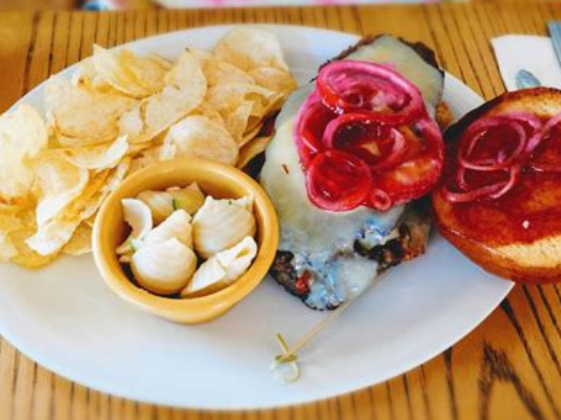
**If I'm looking through this camera, how far away is the yellow ceramic bowl? Use mm. Answer in JSON.**
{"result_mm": 627}

**What is the depth value of the point at (108, 349)? Use mm. Answer in JSON.**
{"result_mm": 590}

**How far away from the viewer does the open-faced sandwich at (354, 169) sit? Use mm. Answer in JSON.**
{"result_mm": 608}

**For this image, determine the depth of the point at (128, 140). Use mm. Answer in JSON.**
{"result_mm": 647}

**Compute the depth of the point at (121, 372) in camera coordinates. Use mm. Answer in JSON.**
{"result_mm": 580}

**Depth reading at the point at (185, 254)? Use mm. Answer in JSON.**
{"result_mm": 584}

